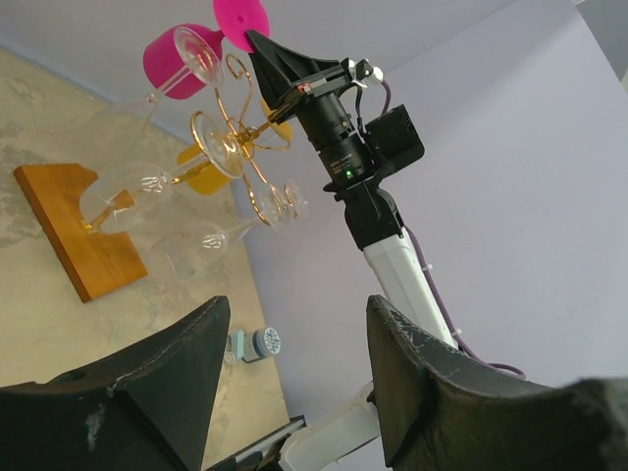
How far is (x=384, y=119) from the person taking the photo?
17.68 inches

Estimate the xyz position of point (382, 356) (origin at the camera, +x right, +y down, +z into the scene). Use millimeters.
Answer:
(19, 35, 113)

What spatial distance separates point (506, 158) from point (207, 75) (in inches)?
27.09

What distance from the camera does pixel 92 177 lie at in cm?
63.0

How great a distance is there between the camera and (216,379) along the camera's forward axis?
0.417 ft

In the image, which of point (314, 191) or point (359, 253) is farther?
point (314, 191)

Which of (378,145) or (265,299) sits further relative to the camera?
(265,299)

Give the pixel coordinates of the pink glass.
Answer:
[178, 61]

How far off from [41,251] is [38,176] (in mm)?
111

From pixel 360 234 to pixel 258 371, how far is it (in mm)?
529

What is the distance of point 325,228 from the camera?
981 millimetres

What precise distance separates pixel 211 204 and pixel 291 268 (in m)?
0.260

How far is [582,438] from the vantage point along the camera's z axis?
0.035m

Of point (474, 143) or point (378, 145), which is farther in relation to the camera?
point (474, 143)

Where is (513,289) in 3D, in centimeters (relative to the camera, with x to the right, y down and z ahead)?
(41.5, 10.9, 80.7)

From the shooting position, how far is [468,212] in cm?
86.1

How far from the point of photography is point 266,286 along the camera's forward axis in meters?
1.014

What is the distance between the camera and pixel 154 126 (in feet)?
2.858
